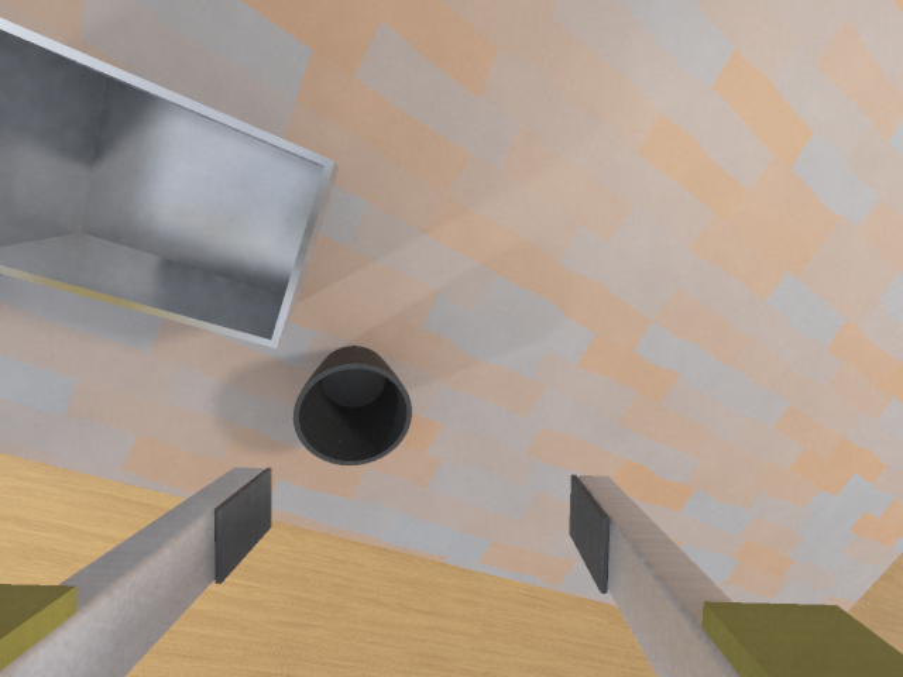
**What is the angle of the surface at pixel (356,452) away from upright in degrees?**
About 9°

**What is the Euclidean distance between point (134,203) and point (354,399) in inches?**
About 8.8 inches

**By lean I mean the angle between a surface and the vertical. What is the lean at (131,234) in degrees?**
About 90°

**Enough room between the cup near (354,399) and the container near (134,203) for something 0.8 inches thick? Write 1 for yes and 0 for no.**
1

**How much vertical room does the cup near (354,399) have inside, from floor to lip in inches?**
About 2.6 inches

